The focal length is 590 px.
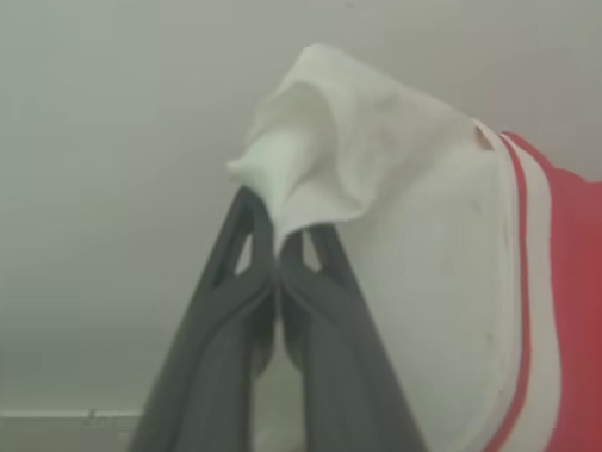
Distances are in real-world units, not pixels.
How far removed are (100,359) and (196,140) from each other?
0.195 meters

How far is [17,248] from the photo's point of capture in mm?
394

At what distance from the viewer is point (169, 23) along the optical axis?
1.010ft

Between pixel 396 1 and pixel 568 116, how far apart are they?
0.132 metres

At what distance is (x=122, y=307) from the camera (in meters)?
0.425

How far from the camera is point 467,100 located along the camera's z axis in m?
0.340

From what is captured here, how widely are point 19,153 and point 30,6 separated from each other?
0.093 meters

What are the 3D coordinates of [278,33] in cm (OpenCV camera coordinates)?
(-1.3, -10.6, 31.3)

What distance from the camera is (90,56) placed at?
31.7 cm

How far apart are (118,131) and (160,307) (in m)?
0.140

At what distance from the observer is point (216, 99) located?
0.335 metres

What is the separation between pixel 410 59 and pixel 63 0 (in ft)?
0.633

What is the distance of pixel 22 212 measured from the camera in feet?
1.237

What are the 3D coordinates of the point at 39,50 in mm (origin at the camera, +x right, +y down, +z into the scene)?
(-146, -98, 315)

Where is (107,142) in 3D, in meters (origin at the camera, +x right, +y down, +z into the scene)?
(-0.118, -0.051, 0.349)

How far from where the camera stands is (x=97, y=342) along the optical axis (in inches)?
17.53

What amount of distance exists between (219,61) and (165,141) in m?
0.062

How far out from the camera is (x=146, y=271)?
0.408 metres
